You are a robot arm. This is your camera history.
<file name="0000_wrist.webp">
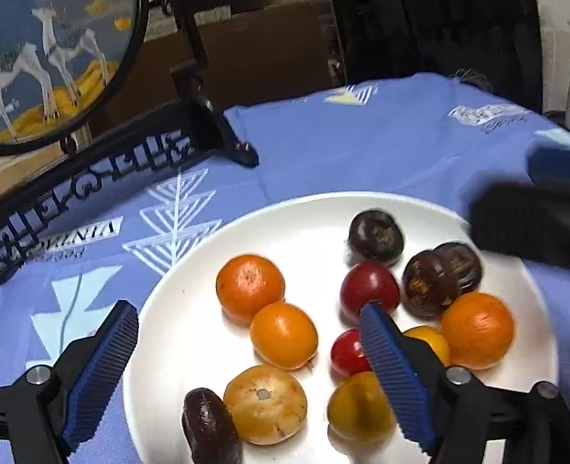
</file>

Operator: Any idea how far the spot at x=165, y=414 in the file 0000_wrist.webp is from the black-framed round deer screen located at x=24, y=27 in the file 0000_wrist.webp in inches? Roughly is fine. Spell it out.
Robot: fifteen inches
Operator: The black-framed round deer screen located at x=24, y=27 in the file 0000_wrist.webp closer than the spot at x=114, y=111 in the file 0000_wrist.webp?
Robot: yes
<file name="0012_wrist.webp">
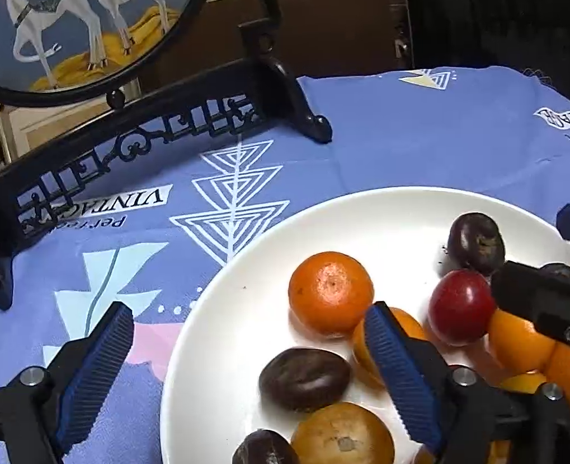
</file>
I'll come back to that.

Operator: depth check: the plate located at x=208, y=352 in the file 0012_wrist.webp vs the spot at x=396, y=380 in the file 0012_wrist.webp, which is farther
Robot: the plate located at x=208, y=352 in the file 0012_wrist.webp
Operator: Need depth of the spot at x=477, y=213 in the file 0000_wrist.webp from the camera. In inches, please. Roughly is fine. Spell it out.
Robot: three inches
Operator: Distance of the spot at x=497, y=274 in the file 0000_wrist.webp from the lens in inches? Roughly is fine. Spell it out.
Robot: eight inches
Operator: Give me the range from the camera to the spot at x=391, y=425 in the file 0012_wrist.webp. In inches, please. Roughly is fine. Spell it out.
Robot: six inches
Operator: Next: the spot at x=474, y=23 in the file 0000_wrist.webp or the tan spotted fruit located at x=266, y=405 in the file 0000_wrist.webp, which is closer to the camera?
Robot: the tan spotted fruit located at x=266, y=405 in the file 0000_wrist.webp
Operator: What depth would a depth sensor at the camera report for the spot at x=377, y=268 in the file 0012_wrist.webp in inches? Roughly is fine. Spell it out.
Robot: eight inches
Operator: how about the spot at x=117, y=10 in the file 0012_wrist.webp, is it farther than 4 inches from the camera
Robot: yes
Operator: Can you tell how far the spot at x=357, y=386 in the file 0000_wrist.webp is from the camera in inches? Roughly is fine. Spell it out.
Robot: six inches
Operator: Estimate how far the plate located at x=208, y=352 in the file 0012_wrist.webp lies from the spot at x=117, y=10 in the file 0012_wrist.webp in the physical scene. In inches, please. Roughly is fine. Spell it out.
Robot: twelve inches
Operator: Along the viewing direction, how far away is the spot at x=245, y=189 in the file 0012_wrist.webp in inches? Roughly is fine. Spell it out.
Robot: twelve inches
